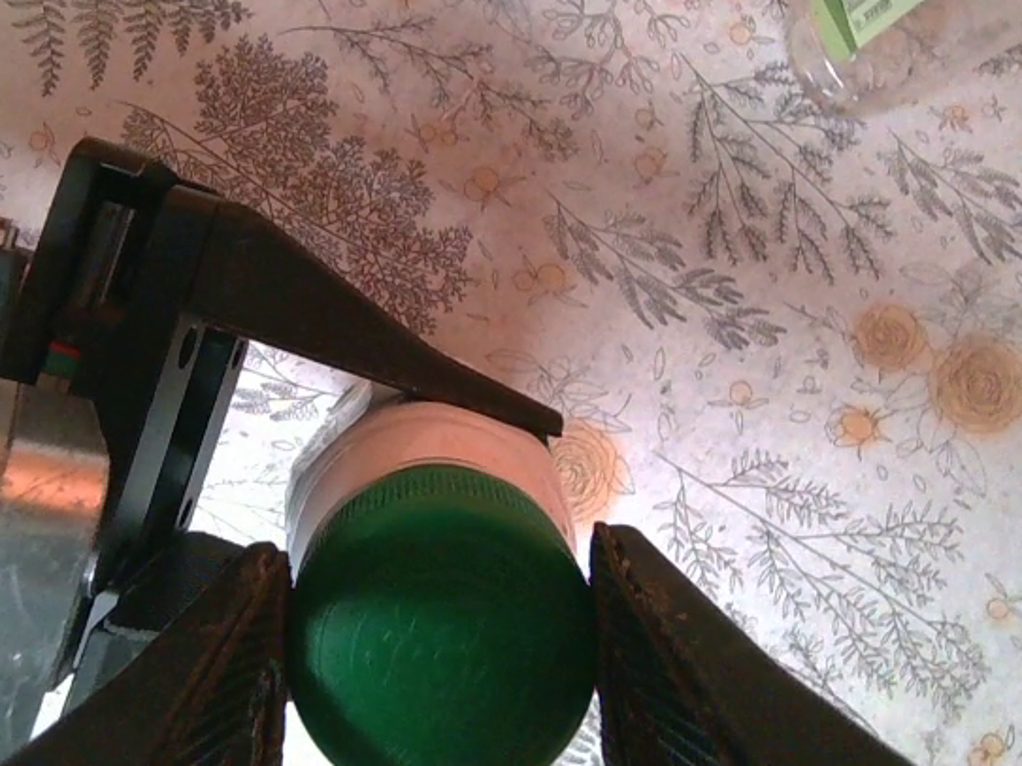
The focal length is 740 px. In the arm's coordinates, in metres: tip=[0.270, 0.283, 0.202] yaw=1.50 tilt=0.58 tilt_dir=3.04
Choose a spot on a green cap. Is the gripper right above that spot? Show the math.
Green cap: pixel (442, 612)
Spot straight below the gripper: (436, 571)
Gap right in the image ≈ 0.000 m
Gap up in the image ≈ -0.003 m
Image right, in the arm's axes = (cos(yaw), sin(yaw)) = (cos(1.50), sin(1.50)) = (0.071, 0.997)
Image up, in the arm's axes = (-sin(yaw), cos(yaw)) = (-0.997, 0.071)
Move = gap right × image right + gap up × image up = 0.000 × (0.071, 0.997) + (-0.003) × (-0.997, 0.071) = (0.003, 0.000) m
Goal = tip + move = (0.270, 0.283) + (0.003, 0.000) = (0.273, 0.283) m
Distance to move = √(0.003² + 0.000²) = 0.003 m
Lined up (within 0.02 m)? 0.003 < 0.02, so yes
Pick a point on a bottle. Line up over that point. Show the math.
Bottle: pixel (915, 2)
Spot straight below the gripper: (436, 571)
Gap right in the image ≈ 0.156 m
Gap up in the image ≈ 0.144 m
Image right, in the arm's axes = (cos(yaw), sin(yaw)) = (cos(1.50), sin(1.50)) = (0.071, 0.997)
Image up, in the arm's axes = (-sin(yaw), cos(yaw)) = (-0.997, 0.071)
Move = gap right × image right + gap up × image up = 0.156 × (0.071, 0.997) + 0.144 × (-0.997, 0.071) = (-0.132, 0.166) m
Goal = tip + move = (0.270, 0.283) + (-0.132, 0.166) = (0.138, 0.449) m
Distance to move = √((-0.132)² + 0.166²) = 0.212 m
Already lined up (within 0.02 m)? 0.212 ≥ 0.02, so no
